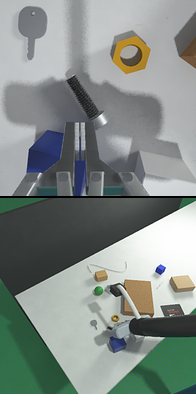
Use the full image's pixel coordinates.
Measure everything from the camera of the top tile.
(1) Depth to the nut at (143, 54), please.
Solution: Looks like 0.158 metres.
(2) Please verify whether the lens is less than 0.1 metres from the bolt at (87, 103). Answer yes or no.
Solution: No.
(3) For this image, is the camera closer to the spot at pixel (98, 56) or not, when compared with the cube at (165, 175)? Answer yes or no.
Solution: No.
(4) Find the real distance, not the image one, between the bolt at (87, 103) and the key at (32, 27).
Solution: Just about 0.082 metres.
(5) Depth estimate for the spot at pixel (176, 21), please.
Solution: It's roughly 0.165 metres from the lens.
